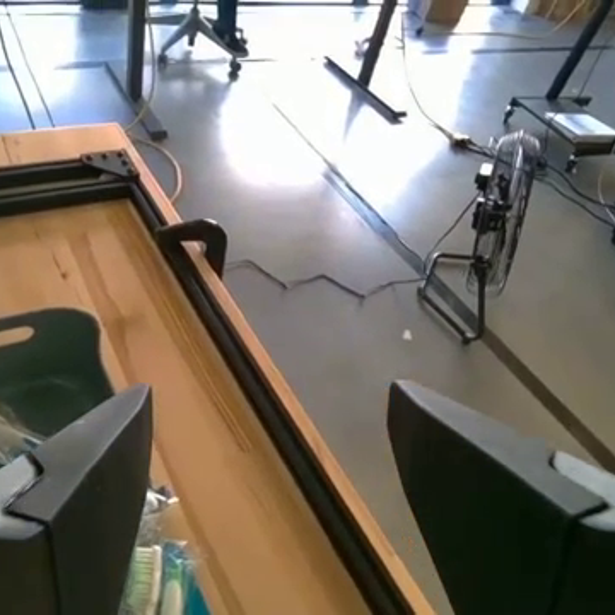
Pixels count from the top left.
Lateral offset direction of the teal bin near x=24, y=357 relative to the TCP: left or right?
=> left
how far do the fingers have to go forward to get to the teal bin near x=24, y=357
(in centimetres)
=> 31.6 cm
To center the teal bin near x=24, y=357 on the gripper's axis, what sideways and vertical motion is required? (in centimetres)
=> 18.0 cm left, then 14.4 cm down
